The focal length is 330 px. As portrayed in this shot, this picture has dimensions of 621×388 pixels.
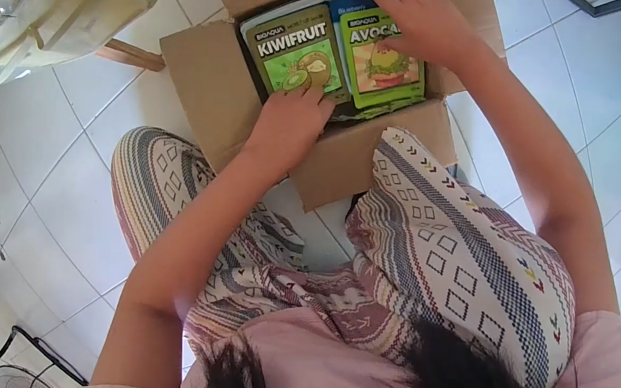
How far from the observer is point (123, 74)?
0.493 meters

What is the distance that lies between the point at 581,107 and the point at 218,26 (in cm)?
73.0

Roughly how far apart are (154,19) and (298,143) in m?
0.358

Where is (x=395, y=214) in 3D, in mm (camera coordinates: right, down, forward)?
(105, 26, 391)

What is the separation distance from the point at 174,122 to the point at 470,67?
1.514 feet

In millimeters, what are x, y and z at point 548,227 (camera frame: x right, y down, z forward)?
(239, 39, 264)

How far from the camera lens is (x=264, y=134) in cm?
36.1

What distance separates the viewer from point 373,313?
0.878 feet

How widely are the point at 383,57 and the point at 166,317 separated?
42.1cm

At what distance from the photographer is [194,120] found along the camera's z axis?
1.184ft

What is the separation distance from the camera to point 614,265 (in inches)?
27.99

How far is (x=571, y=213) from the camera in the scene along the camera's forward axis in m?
0.235

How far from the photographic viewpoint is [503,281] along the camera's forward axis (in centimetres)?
17.6

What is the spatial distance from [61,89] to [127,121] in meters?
0.180

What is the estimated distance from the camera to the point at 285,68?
412 millimetres

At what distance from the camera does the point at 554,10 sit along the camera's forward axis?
1.409 feet

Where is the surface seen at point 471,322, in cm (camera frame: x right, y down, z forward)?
(9.8, 8.3, 17.4)
